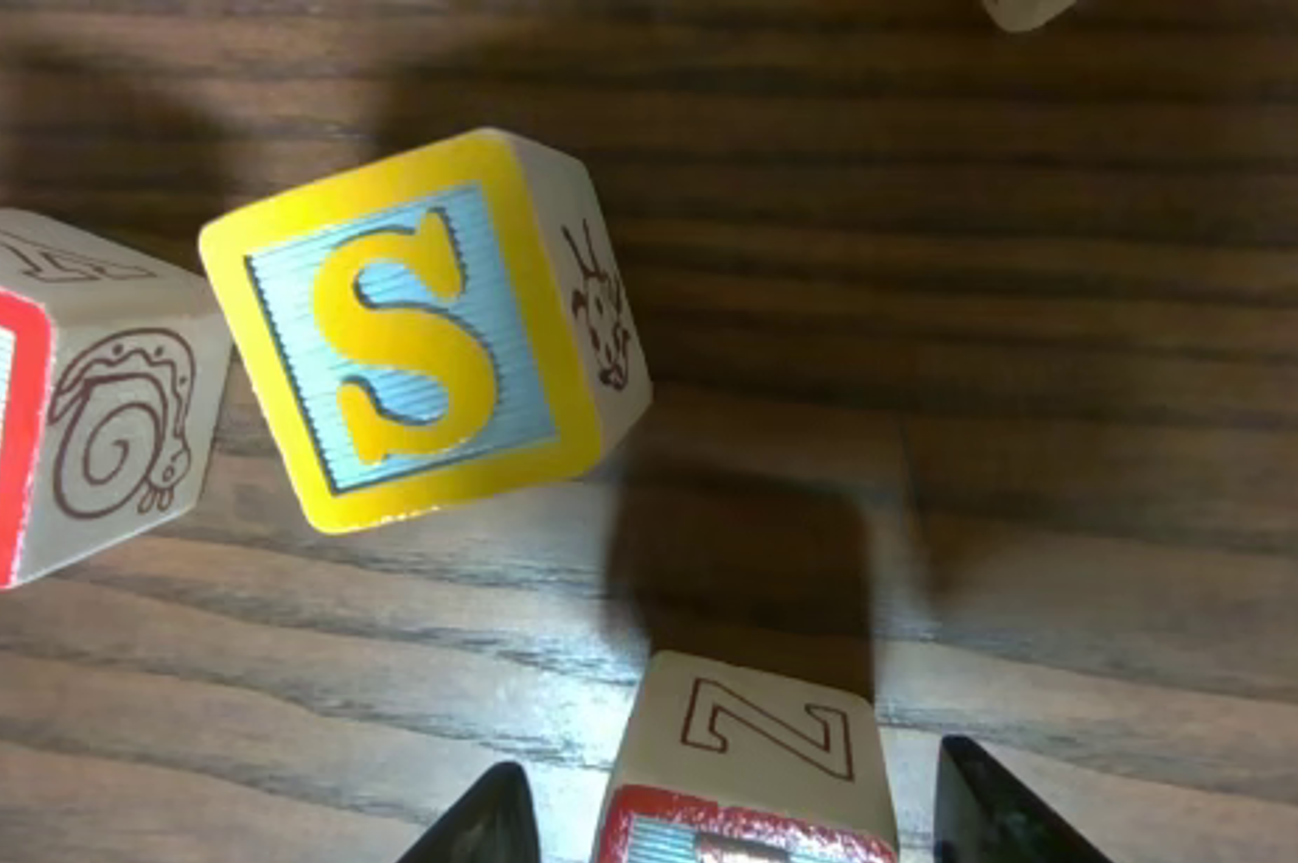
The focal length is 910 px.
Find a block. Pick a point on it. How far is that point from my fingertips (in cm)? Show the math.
Where the fingertips would meet: pixel (706, 834), depth ≈ 9.5 cm
Block: pixel (416, 278), depth ≈ 7.8 cm
Ahead = object depth - fingertip depth = 7.8 - 9.5 = -1.7 cm
Right of the fingertips ≈ -2.5 cm
Down from the fingertips ≈ -5.4 cm
Distance = sqrt(ahead^2 + right^2 + down^2) = sqrt((-1.7)^2 + (-2.5)^2 + (-5.4)^2) = 6.2 cm
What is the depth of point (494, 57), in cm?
10.0
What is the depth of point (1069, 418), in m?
0.10
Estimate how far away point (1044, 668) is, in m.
0.11
